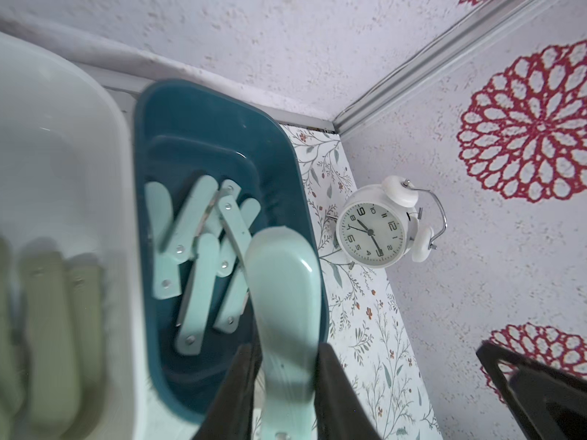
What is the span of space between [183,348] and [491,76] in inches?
22.03

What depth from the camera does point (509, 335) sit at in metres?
0.447

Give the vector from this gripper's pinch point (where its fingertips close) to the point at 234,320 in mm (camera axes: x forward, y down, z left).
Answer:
(132, 37, 54)

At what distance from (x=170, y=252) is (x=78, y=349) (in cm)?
7.9

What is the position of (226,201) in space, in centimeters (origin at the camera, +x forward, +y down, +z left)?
(24.4, -1.8, 6.7)

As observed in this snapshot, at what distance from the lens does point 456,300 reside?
49.2cm

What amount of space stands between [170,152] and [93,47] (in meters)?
0.112

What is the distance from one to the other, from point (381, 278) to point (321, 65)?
13.45 inches

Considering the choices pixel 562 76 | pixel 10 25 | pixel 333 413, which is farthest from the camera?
pixel 562 76

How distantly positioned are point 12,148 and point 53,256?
74 millimetres

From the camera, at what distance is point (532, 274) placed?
0.414 metres

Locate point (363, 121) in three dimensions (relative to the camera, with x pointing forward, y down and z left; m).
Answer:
(0.513, -0.192, -0.144)

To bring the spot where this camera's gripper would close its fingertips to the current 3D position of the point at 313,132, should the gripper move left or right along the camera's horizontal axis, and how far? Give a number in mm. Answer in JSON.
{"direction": "right", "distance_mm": 34}

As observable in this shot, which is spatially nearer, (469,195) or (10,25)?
(10,25)

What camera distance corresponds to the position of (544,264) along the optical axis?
40.4 cm

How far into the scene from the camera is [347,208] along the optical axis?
35.5 centimetres

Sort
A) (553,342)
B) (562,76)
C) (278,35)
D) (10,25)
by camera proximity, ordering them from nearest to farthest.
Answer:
(10,25) → (278,35) → (562,76) → (553,342)

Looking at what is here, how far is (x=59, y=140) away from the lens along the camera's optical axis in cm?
17.7

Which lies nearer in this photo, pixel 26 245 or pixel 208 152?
pixel 26 245

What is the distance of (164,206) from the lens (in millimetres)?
215

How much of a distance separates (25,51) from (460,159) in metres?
0.562

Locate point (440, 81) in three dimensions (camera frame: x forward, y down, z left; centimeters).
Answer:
(45.1, -23.7, -26.8)

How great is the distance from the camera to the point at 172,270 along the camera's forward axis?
0.206 metres

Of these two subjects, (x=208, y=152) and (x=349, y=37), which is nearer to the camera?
(x=208, y=152)

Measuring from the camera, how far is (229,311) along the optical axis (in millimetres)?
226

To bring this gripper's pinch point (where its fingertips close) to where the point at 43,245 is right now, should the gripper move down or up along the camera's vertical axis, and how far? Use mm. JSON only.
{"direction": "up", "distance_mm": 34}

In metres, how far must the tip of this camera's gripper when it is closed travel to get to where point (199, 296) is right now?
0.132
